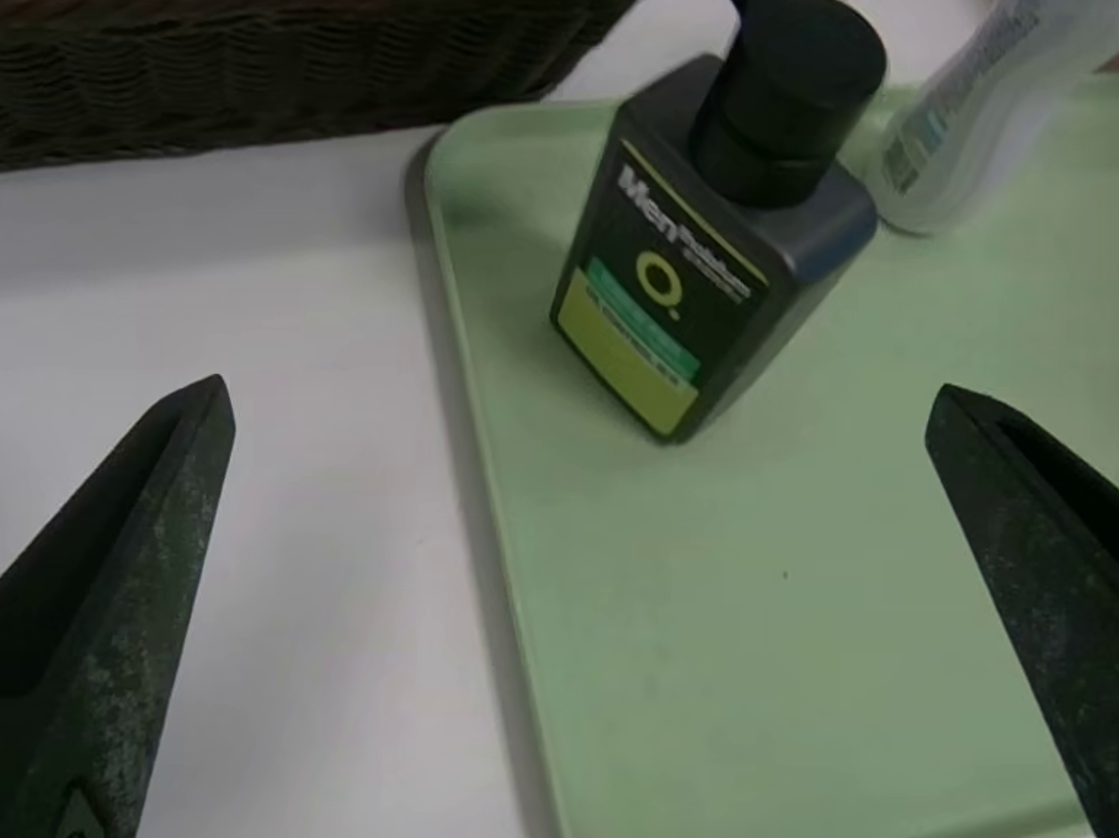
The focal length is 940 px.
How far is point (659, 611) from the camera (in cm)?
27.7
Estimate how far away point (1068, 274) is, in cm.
35.6
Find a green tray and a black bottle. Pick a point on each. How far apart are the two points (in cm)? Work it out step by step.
Green tray: pixel (796, 747), depth: about 26.5 cm
Black bottle: pixel (732, 218), depth: about 21.3 cm
Difference in the image plane: about 14.1 cm
Depth difference = 26.5 - 21.3 = 5.2 cm
Straight-line distance = sqrt(difference in the image plane^2 + depth difference^2) = sqrt(14.1^2 + 5.2^2) = 15.0 cm
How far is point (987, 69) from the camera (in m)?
0.289
